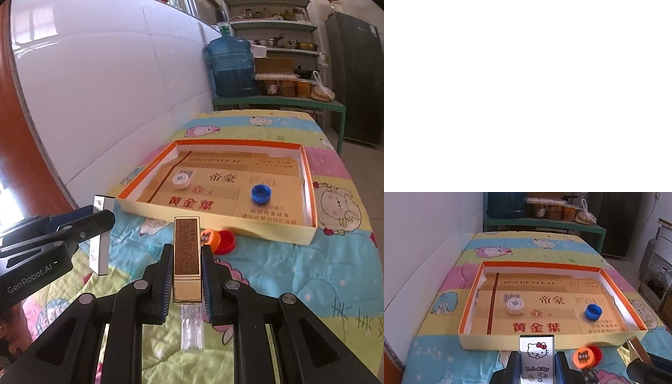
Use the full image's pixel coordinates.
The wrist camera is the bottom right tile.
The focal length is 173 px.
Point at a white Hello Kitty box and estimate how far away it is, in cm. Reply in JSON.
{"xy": [537, 374], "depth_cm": 11.5}
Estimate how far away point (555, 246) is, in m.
0.605
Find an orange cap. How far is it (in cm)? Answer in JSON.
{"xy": [583, 358], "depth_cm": 22.1}
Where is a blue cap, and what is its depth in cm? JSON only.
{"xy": [593, 311], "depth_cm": 31.5}
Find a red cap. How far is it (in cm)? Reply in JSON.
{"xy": [597, 353], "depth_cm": 23.5}
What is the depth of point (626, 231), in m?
1.892
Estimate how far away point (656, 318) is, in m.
0.337
